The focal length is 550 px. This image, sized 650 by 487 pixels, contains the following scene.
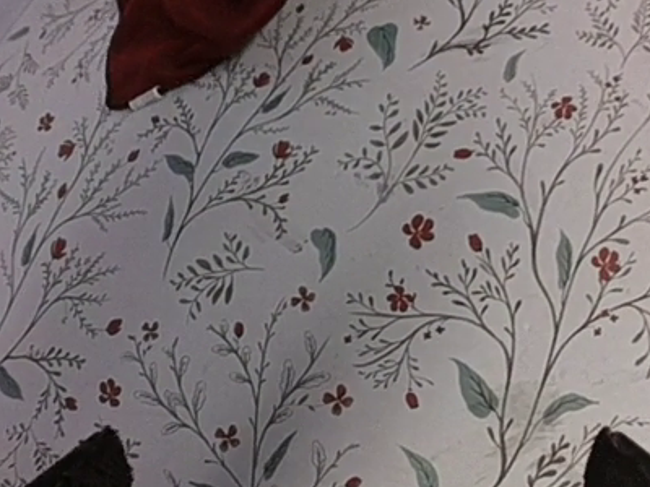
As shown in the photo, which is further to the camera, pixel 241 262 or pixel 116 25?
pixel 116 25

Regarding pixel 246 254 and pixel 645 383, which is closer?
pixel 645 383

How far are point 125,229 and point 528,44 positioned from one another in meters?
0.265

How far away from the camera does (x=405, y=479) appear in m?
0.245

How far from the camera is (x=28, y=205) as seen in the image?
35.9 cm

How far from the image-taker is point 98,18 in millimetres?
399

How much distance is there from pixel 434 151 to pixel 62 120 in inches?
10.67

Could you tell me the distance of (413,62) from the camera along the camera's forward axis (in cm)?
30.6

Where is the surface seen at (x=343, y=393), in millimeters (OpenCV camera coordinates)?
(9, 73, 264)

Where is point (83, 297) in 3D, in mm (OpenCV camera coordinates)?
(-150, 36, 323)

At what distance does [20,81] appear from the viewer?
1.330 feet

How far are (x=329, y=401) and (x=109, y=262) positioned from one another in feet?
0.525

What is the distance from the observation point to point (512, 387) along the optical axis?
0.243 metres

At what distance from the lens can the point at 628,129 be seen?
26.0 centimetres

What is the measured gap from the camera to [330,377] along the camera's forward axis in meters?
0.269

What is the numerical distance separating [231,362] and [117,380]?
7.4 centimetres

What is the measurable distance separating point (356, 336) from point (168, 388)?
0.109 m

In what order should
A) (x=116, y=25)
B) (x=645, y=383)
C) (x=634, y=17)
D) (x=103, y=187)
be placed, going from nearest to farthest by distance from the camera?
(x=645, y=383)
(x=634, y=17)
(x=103, y=187)
(x=116, y=25)

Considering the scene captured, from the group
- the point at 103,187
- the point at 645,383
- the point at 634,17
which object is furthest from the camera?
the point at 103,187

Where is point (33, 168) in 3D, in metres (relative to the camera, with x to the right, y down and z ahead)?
(-0.216, -0.051, 0.368)

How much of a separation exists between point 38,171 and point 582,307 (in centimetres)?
36.3

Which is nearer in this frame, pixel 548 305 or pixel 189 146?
pixel 548 305

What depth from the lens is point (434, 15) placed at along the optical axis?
0.312 m
